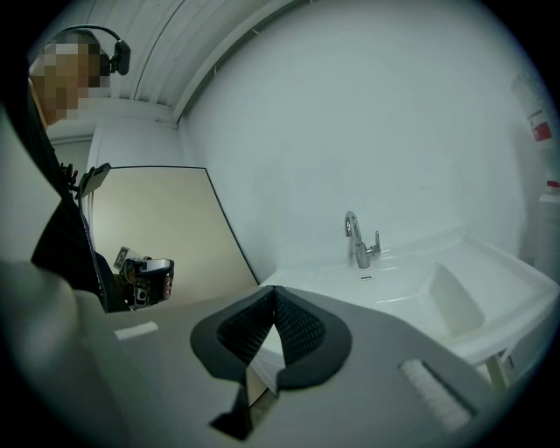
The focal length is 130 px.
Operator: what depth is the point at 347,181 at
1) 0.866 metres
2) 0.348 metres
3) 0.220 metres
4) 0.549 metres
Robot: 4)
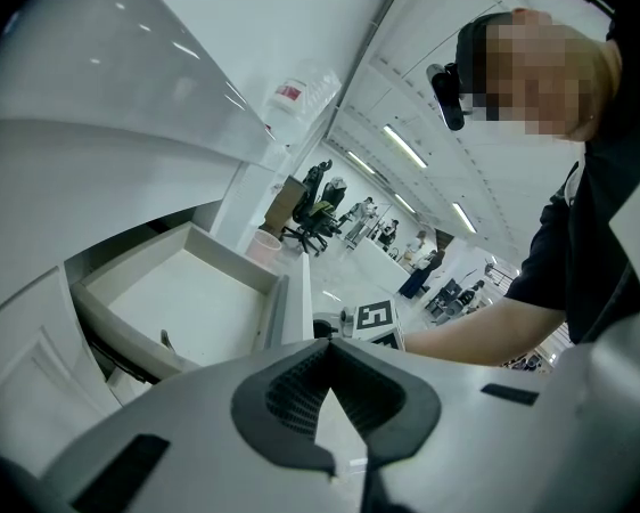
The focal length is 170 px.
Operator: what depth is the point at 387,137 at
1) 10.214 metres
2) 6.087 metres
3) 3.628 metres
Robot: 3)
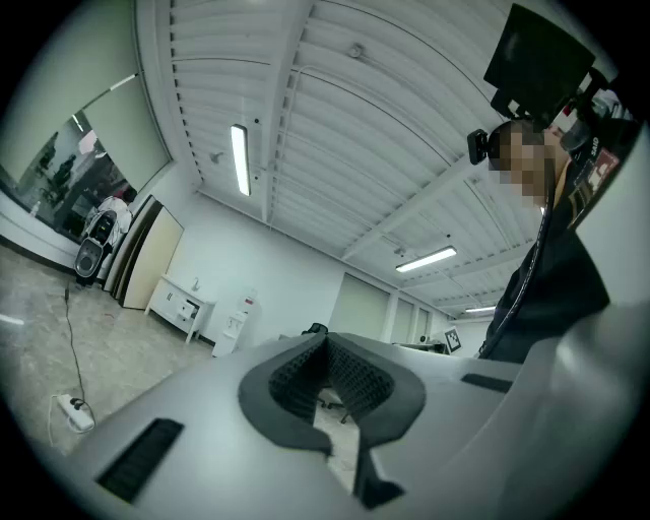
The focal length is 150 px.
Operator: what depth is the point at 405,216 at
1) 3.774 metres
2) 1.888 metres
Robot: 2)
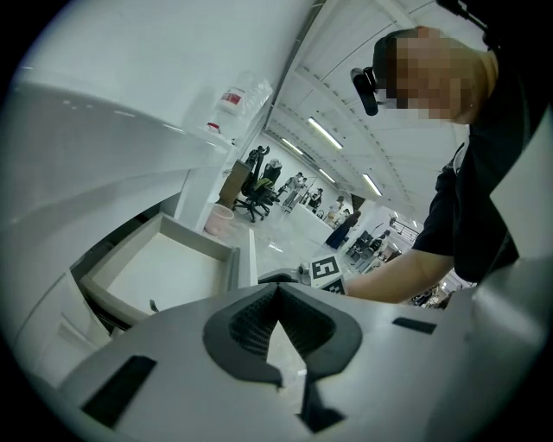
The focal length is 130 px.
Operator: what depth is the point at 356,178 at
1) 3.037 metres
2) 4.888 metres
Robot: 2)
